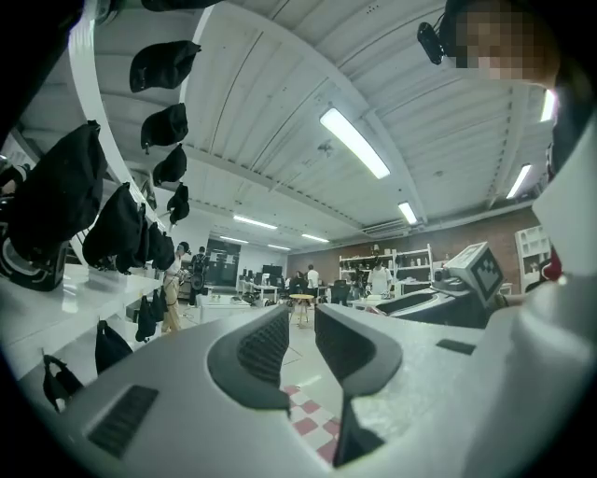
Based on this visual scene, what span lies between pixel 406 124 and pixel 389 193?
1.586 meters

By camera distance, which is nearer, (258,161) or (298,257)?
(258,161)

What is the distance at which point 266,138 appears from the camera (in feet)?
5.366

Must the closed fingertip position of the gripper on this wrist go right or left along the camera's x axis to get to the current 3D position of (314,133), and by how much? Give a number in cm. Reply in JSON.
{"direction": "right", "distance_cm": 17.1}

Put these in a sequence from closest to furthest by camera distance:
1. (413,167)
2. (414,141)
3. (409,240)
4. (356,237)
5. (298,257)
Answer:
(414,141)
(413,167)
(409,240)
(356,237)
(298,257)

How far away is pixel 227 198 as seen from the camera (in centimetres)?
314.3

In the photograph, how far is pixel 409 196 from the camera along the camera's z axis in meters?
2.533

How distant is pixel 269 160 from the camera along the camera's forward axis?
2018mm

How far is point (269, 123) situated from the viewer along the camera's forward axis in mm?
1418

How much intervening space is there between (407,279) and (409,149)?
129.19 inches

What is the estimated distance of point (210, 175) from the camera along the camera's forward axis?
230.6 cm

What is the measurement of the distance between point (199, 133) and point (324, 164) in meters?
1.905

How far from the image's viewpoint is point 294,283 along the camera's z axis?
4.649 metres

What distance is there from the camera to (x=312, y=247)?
5174 millimetres

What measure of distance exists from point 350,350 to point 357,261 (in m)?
4.909

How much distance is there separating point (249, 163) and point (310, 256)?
3859mm

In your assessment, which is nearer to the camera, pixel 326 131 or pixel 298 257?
pixel 326 131

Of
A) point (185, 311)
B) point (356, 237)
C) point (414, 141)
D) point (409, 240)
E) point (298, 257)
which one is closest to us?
point (414, 141)

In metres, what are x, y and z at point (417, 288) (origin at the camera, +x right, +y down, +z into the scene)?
(3.101, 1.382, 2.973)

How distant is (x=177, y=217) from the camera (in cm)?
101.0

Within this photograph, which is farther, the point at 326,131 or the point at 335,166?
the point at 335,166

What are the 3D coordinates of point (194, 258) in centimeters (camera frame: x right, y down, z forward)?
(-297.7, 62.2, 338.1)

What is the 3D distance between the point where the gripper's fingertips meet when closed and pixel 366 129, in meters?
1.837

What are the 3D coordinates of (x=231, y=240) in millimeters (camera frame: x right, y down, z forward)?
(-2311, 146, 4450)

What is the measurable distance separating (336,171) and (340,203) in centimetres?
112.8

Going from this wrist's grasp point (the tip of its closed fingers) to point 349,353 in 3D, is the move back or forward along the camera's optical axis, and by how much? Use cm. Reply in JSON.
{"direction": "back", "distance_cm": 5.7}

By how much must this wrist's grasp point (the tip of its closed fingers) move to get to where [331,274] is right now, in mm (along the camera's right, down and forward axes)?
(1080, 1310, 4648)
